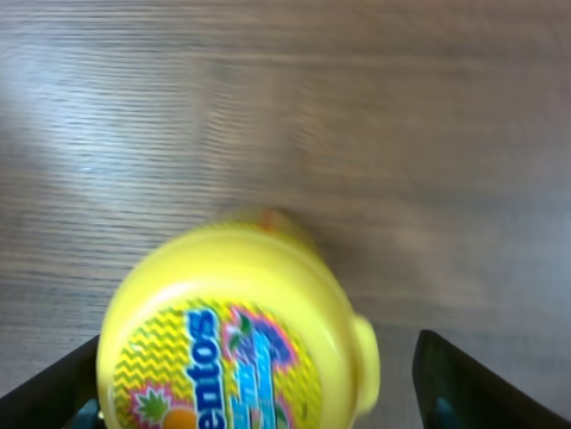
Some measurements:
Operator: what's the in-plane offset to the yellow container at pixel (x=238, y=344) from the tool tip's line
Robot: Left 0.4 cm, up 2.3 cm.
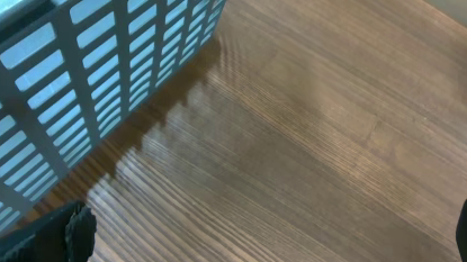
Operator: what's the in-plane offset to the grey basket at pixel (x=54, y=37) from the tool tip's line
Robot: Left 10.7 cm, up 1.8 cm.
